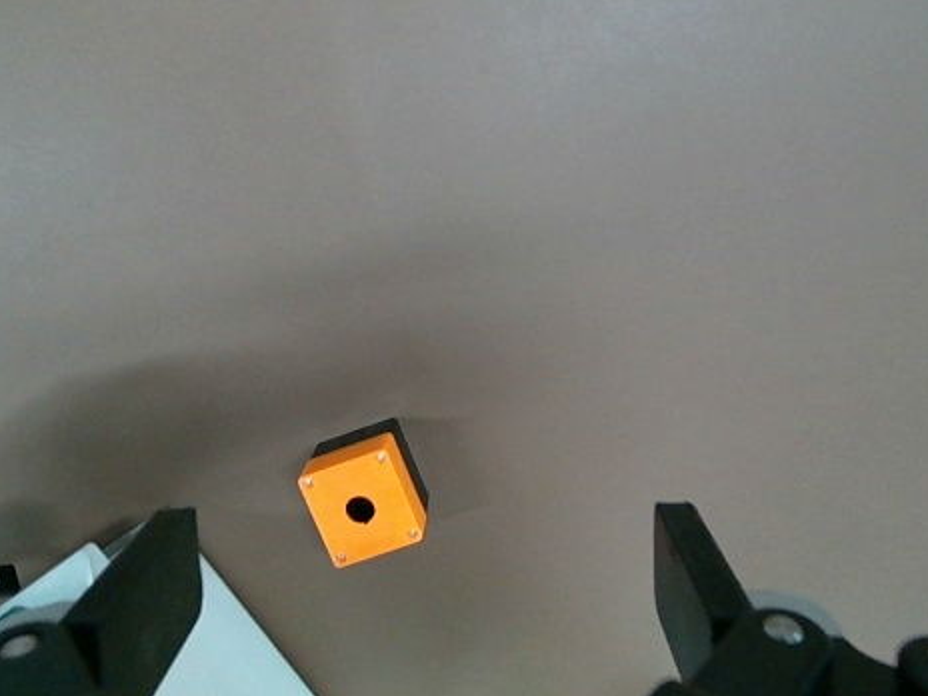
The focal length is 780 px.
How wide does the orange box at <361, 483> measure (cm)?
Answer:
8 cm
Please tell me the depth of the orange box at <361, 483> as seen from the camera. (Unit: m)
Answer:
0.57 m
